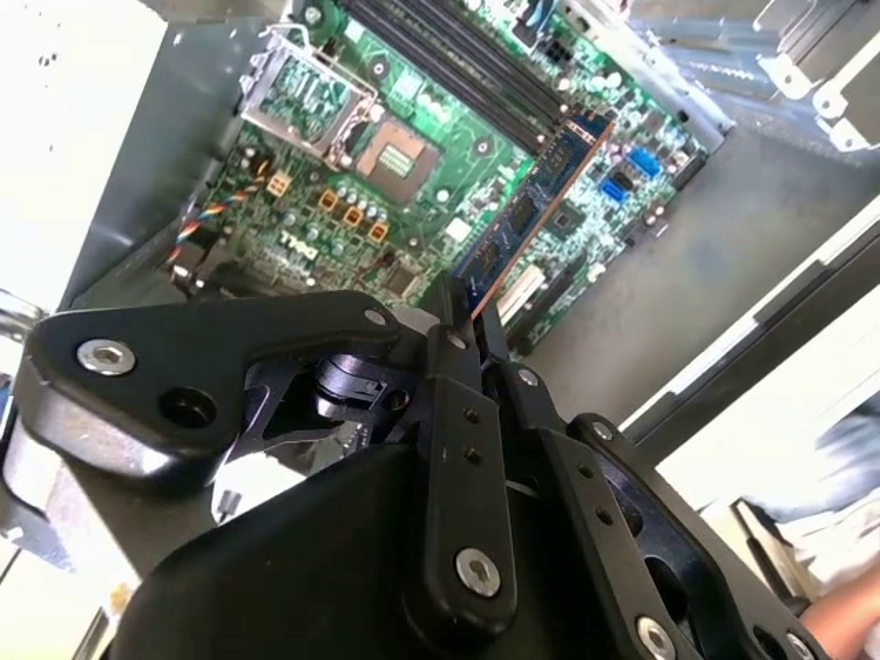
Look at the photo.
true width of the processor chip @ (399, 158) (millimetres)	41
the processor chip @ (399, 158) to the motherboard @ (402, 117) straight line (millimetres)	24
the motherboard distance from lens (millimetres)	324
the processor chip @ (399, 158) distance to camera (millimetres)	335
